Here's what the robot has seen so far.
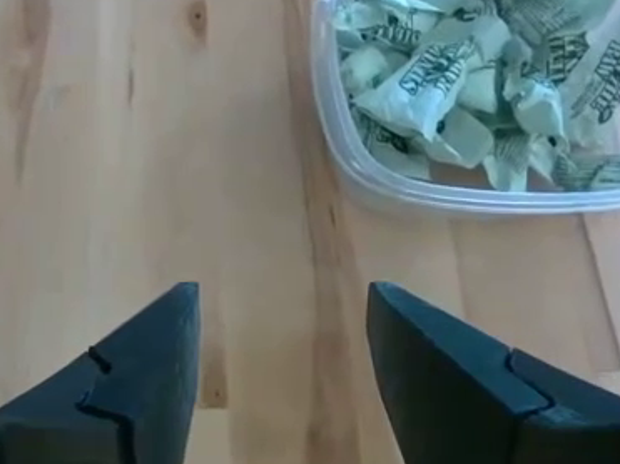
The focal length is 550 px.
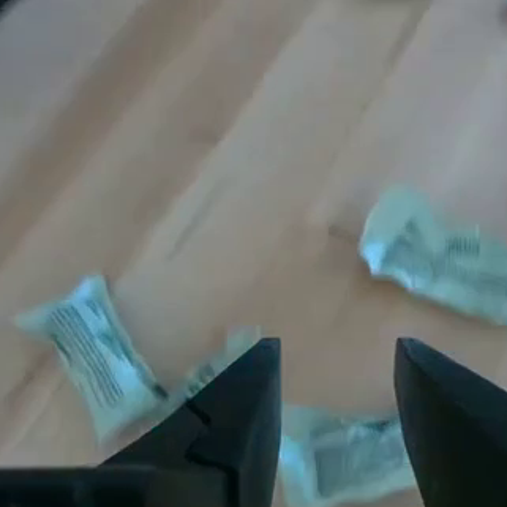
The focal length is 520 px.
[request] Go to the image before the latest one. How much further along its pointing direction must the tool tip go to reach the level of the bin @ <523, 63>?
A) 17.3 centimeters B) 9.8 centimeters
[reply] B
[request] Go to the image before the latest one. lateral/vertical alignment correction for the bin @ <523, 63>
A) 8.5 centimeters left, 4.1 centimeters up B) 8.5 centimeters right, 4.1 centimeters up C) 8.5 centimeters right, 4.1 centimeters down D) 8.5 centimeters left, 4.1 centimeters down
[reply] B
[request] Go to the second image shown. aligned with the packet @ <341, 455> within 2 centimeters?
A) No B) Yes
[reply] A
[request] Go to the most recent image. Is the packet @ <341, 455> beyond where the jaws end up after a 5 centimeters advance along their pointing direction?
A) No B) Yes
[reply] A
